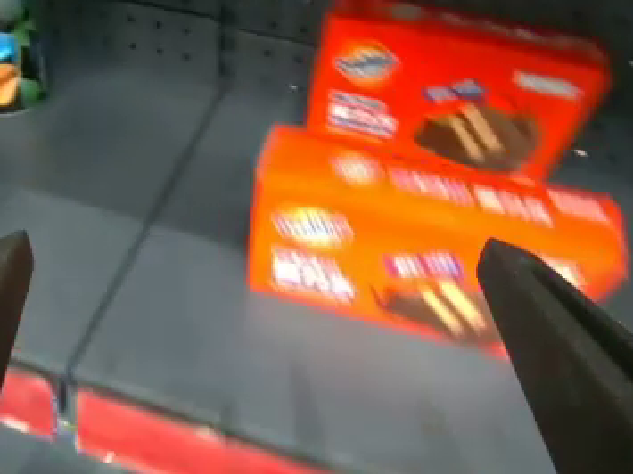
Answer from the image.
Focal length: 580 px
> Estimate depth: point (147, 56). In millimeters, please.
455 mm
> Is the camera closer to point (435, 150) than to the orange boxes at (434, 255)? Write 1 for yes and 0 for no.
0
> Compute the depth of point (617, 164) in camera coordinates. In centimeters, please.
45.8 cm
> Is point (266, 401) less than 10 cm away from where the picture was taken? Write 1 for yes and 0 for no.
0
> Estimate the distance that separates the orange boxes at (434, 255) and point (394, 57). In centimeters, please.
14.0 cm
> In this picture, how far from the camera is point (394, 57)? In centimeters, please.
37.5 cm
